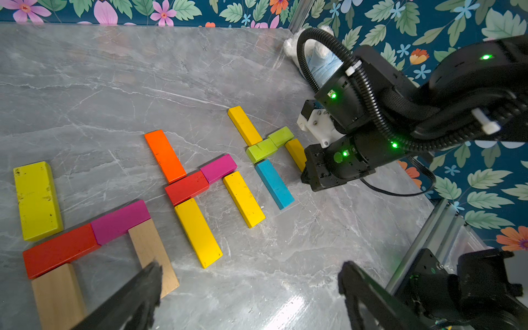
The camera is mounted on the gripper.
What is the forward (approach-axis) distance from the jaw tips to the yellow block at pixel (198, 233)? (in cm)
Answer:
Estimated 13.2 centimeters.
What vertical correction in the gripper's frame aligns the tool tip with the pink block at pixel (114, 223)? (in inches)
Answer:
The up/down move of the end effector in its own frame that lines it up with the pink block at pixel (114, 223) is 3.1 inches down.
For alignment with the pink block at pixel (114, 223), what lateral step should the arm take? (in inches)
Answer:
For the pink block at pixel (114, 223): 7.0 inches to the left.
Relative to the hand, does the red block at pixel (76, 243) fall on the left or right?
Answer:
My answer: left.
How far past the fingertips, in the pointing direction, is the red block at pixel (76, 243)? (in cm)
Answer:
9.0 centimeters or so.
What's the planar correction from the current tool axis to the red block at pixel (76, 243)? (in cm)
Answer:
Aligning the claw with the red block at pixel (76, 243) in the end effector's frame takes 20.7 centimeters to the left and 8.3 centimeters down.
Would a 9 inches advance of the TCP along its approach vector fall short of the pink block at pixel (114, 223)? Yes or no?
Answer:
No
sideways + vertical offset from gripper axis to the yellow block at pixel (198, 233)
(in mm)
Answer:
To center the yellow block at pixel (198, 233) on the tool axis, the gripper moves 80 millimeters to the left and 111 millimeters down.
